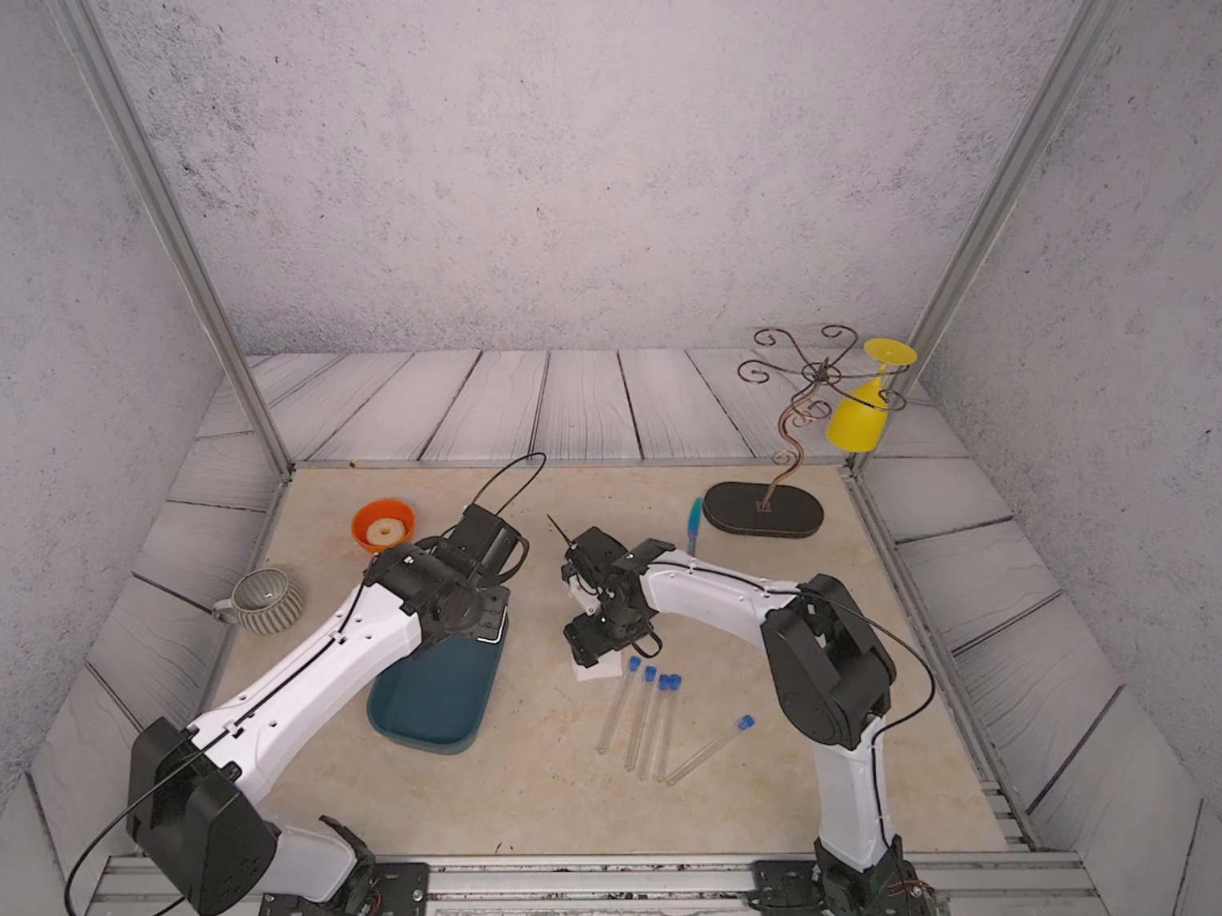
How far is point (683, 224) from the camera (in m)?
0.917
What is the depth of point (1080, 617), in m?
0.767
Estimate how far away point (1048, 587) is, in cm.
81.1
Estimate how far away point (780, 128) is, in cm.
82.1
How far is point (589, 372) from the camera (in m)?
1.119
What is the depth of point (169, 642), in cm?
89.0
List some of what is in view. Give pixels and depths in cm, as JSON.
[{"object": "yellow plastic goblet", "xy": [856, 422], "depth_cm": 98.8}, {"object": "black metal cup stand", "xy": [819, 380], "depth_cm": 91.9}]
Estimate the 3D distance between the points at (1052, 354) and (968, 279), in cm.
20.9
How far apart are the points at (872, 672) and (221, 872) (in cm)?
53.8
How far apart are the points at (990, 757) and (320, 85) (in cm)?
131.9
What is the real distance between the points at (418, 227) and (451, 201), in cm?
6.6
